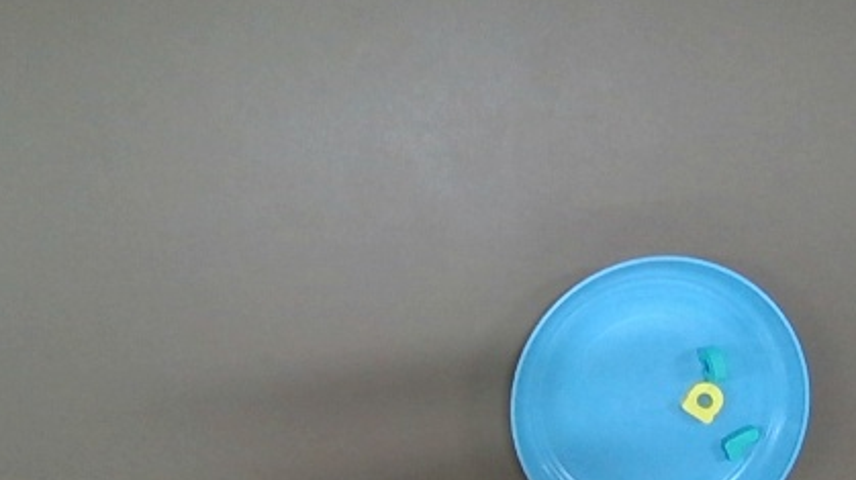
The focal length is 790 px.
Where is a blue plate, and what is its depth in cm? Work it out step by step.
Position in the image: (628, 470)
Opposite edges: (511, 403), (807, 403)
Size in pixels = 807 - 511 = 296 px
Physical size ~ 19.7 cm
Distance = focal length * physical size / size in pixels = 790 * 19.7 / 296 = 52.6 cm
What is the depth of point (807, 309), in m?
0.534
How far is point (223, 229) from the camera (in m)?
0.508
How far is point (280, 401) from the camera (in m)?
0.528
